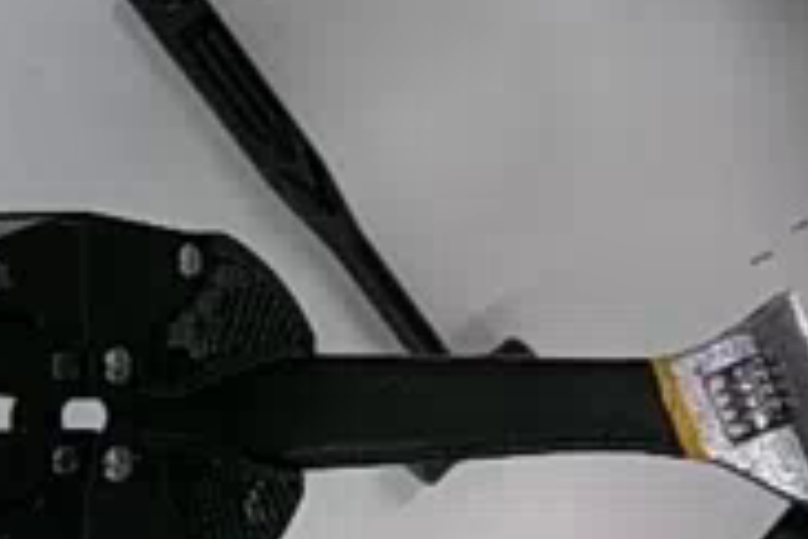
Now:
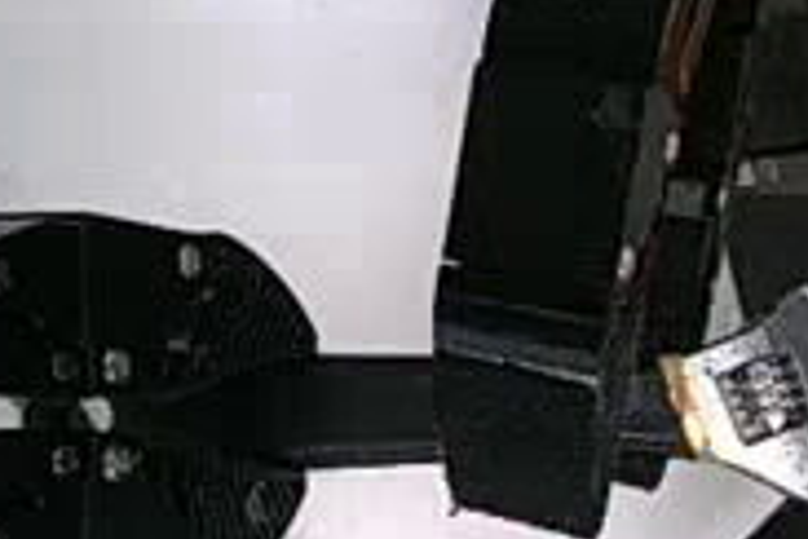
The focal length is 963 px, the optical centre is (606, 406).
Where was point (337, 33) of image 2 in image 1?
out of view
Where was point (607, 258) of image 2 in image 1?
moved
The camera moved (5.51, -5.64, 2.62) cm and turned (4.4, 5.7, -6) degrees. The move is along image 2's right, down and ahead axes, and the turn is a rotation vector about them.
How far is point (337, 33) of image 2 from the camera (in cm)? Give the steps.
Match in image 1: out of view, so can't triangulate
Depth by eye ≈ 37.7 cm
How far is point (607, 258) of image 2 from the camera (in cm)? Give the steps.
Match in image 1: it moved, so can't triangulate
Depth by eye ≈ 12.1 cm
